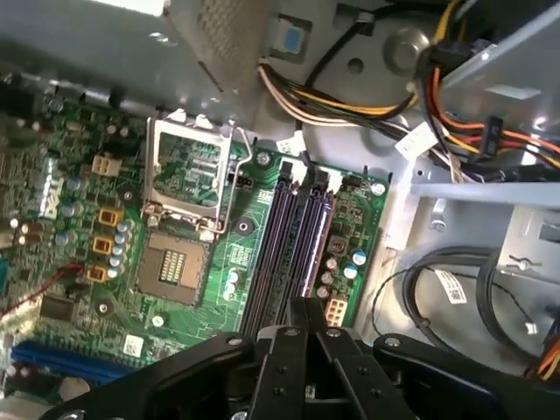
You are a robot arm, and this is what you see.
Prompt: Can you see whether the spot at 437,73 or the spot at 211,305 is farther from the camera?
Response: the spot at 211,305

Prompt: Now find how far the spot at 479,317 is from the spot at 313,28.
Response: They're about 21.8 centimetres apart.

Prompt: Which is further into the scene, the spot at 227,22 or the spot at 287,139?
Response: Farther: the spot at 287,139

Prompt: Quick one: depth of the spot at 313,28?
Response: It's 21.3 centimetres away.

